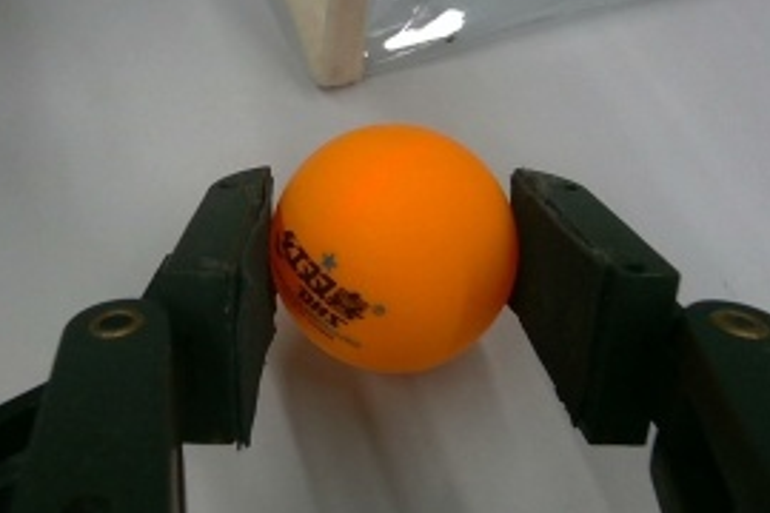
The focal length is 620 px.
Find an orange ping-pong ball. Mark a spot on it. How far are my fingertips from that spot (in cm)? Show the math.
Where the fingertips would meet: at (389, 229), depth ≈ 11.2 cm
Orange ping-pong ball: at (394, 249), depth ≈ 7.4 cm
Forward = object depth - fingertip depth = 7.4 - 11.2 = -3.8 cm
Right of the fingertips ≈ -0.2 cm
Down from the fingertips ≈ 0.0 cm
Total distance = √(forward² + right² + down²) = √((-3.8)² + (-0.2)² + 0.0²) = 3.8 cm
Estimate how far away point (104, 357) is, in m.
0.061
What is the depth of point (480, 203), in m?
0.079
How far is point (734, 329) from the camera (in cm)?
6.5
